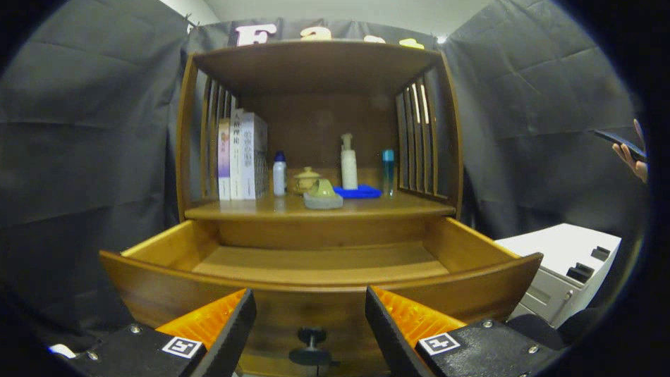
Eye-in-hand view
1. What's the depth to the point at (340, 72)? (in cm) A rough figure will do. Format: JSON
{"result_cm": 52}
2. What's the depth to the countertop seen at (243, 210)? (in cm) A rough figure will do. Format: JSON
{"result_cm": 42}
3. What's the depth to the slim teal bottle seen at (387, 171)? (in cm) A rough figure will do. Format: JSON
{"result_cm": 65}
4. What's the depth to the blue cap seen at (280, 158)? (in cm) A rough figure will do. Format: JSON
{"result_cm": 60}
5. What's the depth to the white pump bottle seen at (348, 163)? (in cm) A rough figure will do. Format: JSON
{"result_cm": 65}
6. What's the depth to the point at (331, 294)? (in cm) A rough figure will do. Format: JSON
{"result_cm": 14}
